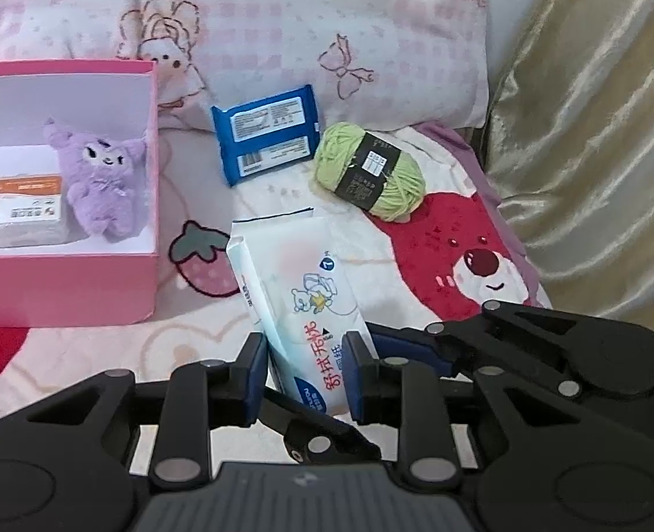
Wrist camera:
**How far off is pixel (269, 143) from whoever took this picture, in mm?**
~441 mm.

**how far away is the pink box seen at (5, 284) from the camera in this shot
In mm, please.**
~227 mm.

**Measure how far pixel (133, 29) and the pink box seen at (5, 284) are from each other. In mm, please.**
~271 mm.

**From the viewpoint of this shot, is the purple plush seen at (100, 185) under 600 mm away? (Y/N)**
Y.

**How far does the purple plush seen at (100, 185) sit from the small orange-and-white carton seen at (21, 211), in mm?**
~74 mm.

